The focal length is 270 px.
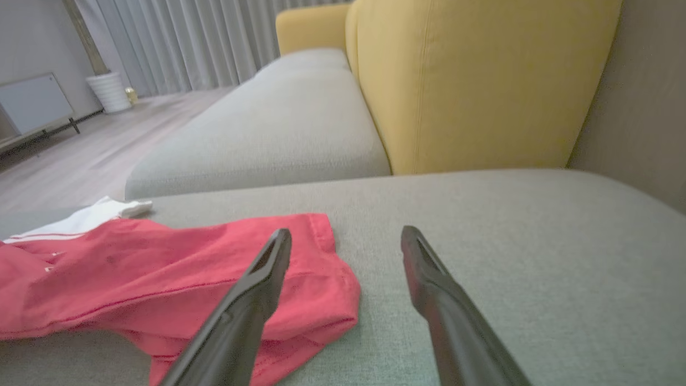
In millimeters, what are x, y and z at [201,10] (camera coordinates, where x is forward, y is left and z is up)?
(3116, 1573, 2022)

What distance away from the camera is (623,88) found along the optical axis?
398 mm

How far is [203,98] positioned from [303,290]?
3.354 metres

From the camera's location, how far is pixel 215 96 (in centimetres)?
302.7

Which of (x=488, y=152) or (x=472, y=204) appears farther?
(x=488, y=152)

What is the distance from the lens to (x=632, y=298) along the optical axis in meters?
0.181

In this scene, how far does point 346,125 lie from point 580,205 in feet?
1.525

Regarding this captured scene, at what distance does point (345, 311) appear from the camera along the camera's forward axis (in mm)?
159

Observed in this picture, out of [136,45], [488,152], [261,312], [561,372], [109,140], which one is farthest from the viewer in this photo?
[136,45]

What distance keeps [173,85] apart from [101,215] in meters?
3.859

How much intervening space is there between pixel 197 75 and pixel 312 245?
13.010ft

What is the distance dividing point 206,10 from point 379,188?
377.0cm

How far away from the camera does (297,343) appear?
161 mm

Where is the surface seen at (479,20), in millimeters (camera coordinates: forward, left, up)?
(371, -179, 227)

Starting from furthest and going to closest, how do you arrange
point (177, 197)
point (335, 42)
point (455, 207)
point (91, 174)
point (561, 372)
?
1. point (335, 42)
2. point (91, 174)
3. point (177, 197)
4. point (455, 207)
5. point (561, 372)

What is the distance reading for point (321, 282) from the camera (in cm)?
17.5

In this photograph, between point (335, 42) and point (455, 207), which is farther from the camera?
point (335, 42)

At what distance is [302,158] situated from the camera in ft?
1.757

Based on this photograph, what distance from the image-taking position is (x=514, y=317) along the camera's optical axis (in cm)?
17.5

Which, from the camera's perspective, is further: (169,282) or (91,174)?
(91,174)

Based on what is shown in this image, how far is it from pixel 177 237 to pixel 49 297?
0.076 metres

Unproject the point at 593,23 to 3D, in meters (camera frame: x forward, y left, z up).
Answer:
(0.370, -0.341, 0.231)

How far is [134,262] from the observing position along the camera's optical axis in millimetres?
166
